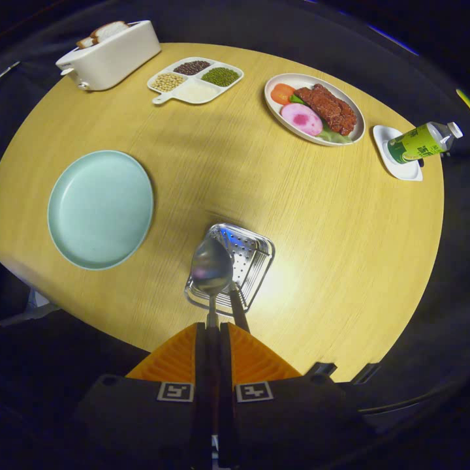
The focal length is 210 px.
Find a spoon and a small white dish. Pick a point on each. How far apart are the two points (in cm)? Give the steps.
Spoon: pixel (211, 268), depth ≈ 16.7 cm
Small white dish: pixel (179, 95), depth ≈ 29.3 cm
Offset across the image ≈ 33.5 cm
Depth offset = 29.3 - 16.7 = 12.6 cm
Straight-line distance = sqrt(offset across the image^2 + depth offset^2) = sqrt(33.5^2 + 12.6^2) = 35.8 cm
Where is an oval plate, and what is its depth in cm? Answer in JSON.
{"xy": [101, 194], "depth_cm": 30.5}
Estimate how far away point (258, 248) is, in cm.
29.5
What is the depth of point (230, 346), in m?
0.103
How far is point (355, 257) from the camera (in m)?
0.293
